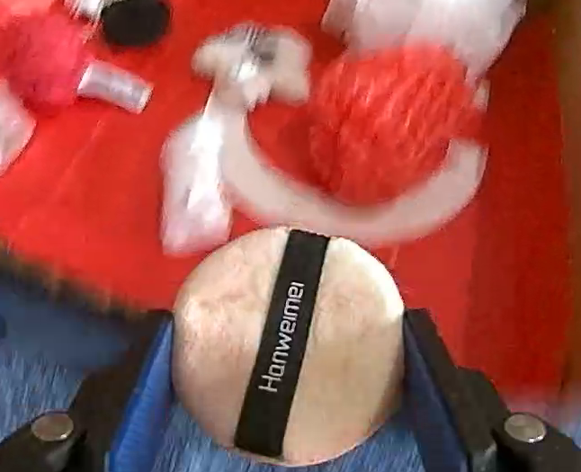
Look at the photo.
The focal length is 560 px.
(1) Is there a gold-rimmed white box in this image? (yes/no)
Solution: no
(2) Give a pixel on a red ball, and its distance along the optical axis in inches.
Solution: 388,122, 7.7 inches
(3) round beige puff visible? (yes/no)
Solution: yes
